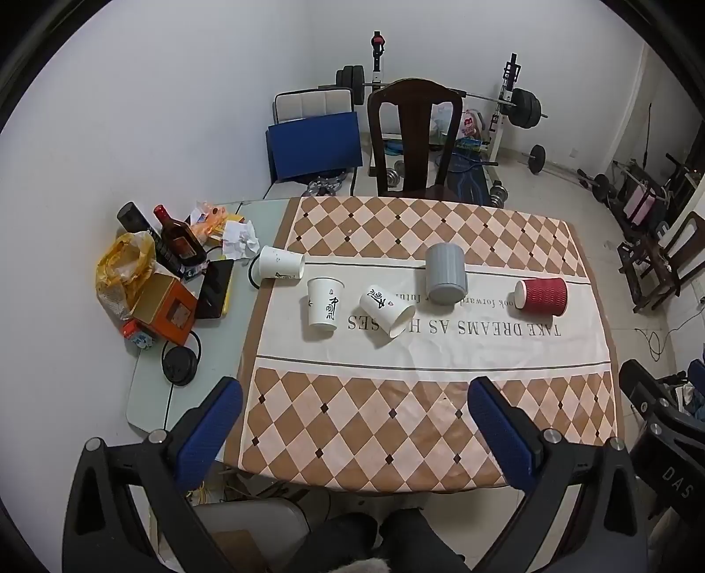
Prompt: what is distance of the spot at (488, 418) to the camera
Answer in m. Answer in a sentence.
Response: From the viewpoint of this photo, the spot at (488, 418) is 0.087 metres away.

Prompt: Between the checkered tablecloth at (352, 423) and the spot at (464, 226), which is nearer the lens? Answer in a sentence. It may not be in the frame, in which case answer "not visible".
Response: Comparing the spot at (464, 226) and the checkered tablecloth at (352, 423), the smaller distance from the camera belongs to the checkered tablecloth at (352, 423).

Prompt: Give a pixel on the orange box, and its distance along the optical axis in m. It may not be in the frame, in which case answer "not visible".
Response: (165, 308), 0.461 metres

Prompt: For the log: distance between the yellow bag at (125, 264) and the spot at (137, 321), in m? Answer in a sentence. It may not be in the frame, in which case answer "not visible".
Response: The straight-line distance between the yellow bag at (125, 264) and the spot at (137, 321) is 0.138 metres.

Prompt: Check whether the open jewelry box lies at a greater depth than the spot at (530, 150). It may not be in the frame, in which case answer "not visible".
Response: not visible

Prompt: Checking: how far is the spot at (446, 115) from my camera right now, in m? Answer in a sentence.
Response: The spot at (446, 115) has a depth from the camera of 1.675 metres.

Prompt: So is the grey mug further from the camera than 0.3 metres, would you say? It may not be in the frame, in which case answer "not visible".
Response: Yes.

